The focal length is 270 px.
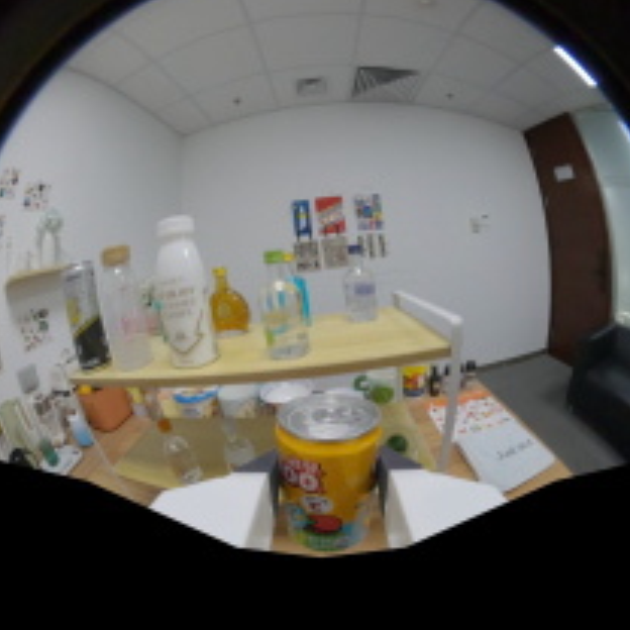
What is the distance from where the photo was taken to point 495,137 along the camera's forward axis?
1.698 m

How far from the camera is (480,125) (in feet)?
5.520

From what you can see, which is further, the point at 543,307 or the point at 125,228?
the point at 543,307

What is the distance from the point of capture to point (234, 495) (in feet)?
0.237

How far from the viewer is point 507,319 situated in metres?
2.052

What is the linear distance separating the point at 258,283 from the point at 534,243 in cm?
270.7

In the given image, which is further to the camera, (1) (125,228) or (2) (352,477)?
(1) (125,228)

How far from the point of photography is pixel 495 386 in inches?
72.18

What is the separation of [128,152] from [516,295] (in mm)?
3395

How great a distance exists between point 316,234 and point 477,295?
4.864 feet

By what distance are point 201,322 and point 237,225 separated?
6.367 ft

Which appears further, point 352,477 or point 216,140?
point 216,140

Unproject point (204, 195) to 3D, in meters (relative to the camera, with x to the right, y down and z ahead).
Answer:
(-0.927, -1.003, 1.916)

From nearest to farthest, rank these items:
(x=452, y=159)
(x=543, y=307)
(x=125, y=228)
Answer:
(x=125, y=228) → (x=452, y=159) → (x=543, y=307)

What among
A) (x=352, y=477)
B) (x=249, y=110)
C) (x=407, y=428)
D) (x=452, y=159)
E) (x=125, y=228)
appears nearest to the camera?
(x=352, y=477)

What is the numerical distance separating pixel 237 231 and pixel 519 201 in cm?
267.2

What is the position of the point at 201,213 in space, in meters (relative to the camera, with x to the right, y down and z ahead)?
(-0.947, -0.847, 1.947)

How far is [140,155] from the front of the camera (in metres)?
1.263

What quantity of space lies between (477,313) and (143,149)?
9.891 ft

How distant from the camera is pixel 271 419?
43.1 centimetres

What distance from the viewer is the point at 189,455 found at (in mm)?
272

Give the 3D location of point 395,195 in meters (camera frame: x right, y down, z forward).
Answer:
(0.632, -0.956, 1.887)

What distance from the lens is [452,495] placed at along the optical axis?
0.062m
